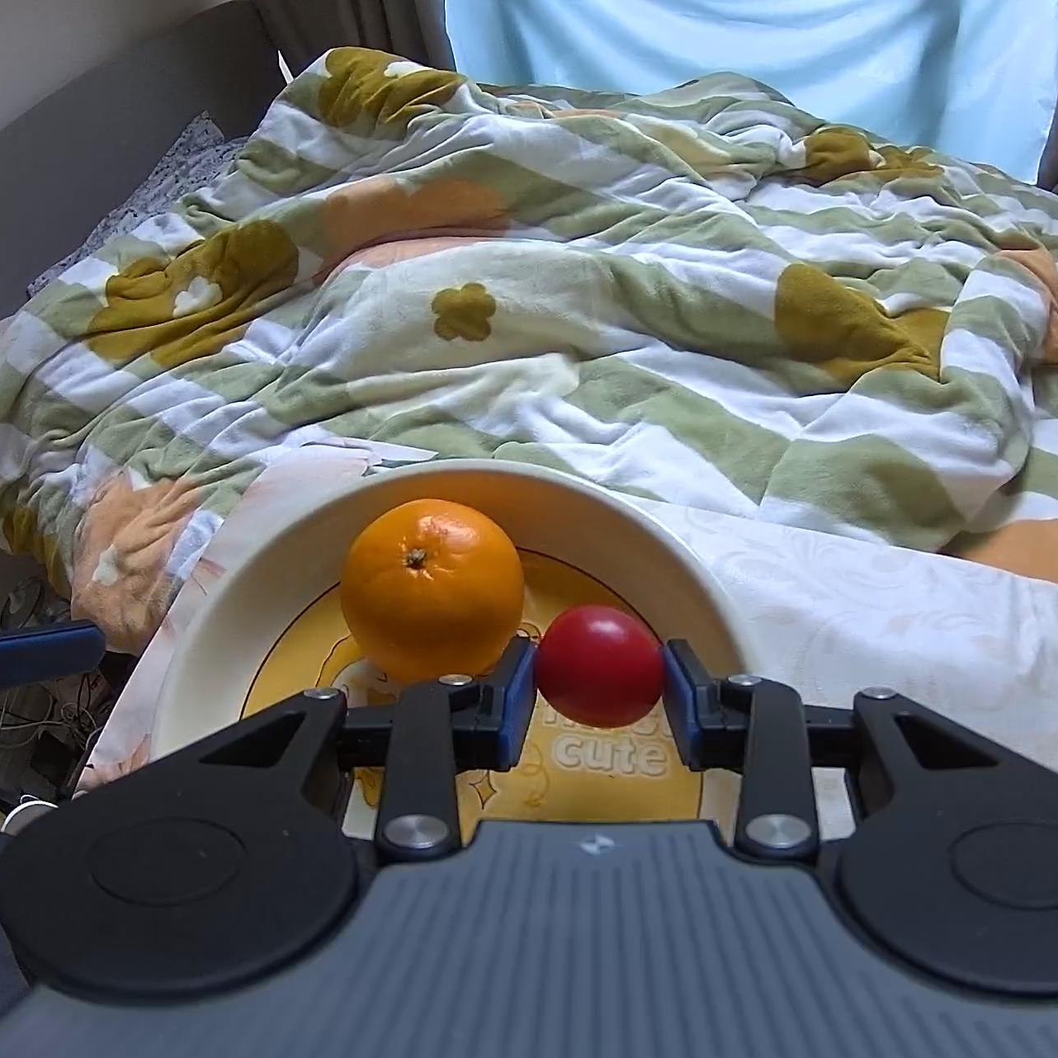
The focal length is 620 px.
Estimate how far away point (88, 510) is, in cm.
50.9
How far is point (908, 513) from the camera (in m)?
0.374
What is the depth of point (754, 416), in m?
0.495
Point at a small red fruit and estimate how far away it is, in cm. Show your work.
Location: (600, 664)
Edges: (585, 724), (618, 609)
Size in the image = √((618 - 585)² + (724 - 609)²) = 120 px
Real size ≈ 2.6 cm
Depth = focal length · real size / size in the image = 620 · 2.6 / 120 = 13.4 cm
